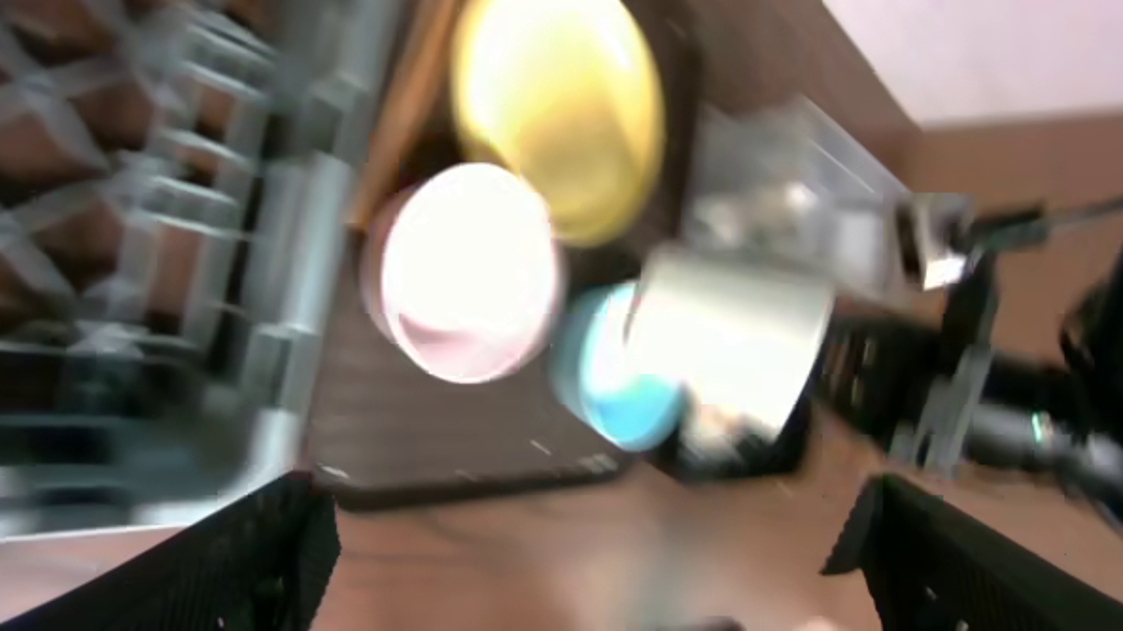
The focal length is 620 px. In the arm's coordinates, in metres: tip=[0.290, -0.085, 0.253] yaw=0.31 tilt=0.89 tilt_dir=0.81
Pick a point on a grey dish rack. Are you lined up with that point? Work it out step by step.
Grey dish rack: at (174, 102)
Spot straight below the gripper: (161, 337)
Gap right in the picture ≈ 0.007 m
Gap up in the picture ≈ 0.101 m
Picture right, in the arm's axes = (cos(yaw), sin(yaw)) = (cos(0.31), sin(0.31)) = (0.952, 0.305)
Picture up, in the arm's axes = (-sin(yaw), cos(yaw)) = (-0.305, 0.952)
Move = gap right × picture right + gap up × picture up = 0.007 × (0.952, 0.305) + 0.101 × (-0.305, 0.952) = (-0.024, 0.098) m
New position = tip + move = (0.290, -0.085) + (-0.024, 0.098) = (0.266, 0.013) m
Length of the move = √((-0.024)² + 0.098²) = 0.101 m
Lined up (within 0.02 m)? 0.101 ≥ 0.02, so no
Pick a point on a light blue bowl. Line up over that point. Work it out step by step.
Light blue bowl: at (628, 403)
Spot straight below the gripper: (161, 337)
Gap right in the picture ≈ 0.314 m
Gap up in the picture ≈ -0.084 m
Picture right, in the arm's axes = (cos(yaw), sin(yaw)) = (cos(0.31), sin(0.31)) = (0.952, 0.305)
Picture up, in the arm's axes = (-sin(yaw), cos(yaw)) = (-0.305, 0.952)
Move = gap right × picture right + gap up × picture up = 0.314 × (0.952, 0.305) + (-0.084) × (-0.305, 0.952) = (0.325, 0.016) m
New position = tip + move = (0.290, -0.085) + (0.325, 0.016) = (0.615, -0.069) m
Length of the move = √(0.325² + 0.016²) = 0.325 m
Lined up before the move (within 0.02 m)? 0.325 ≥ 0.02, so no
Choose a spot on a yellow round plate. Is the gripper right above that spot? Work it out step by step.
Yellow round plate: at (556, 99)
Spot straight below the gripper: (161, 337)
Gap right in the picture ≈ 0.242 m
Gap up in the picture ≈ 0.144 m
Picture right, in the arm's axes = (cos(yaw), sin(yaw)) = (cos(0.31), sin(0.31)) = (0.952, 0.305)
Picture up, in the arm's axes = (-sin(yaw), cos(yaw)) = (-0.305, 0.952)
Move = gap right × picture right + gap up × picture up = 0.242 × (0.952, 0.305) + 0.144 × (-0.305, 0.952) = (0.186, 0.211) m
New position = tip + move = (0.290, -0.085) + (0.186, 0.211) = (0.476, 0.126) m
Length of the move = √(0.186² + 0.211²) = 0.281 m
Lined up (within 0.02 m)? 0.281 ≥ 0.02, so no
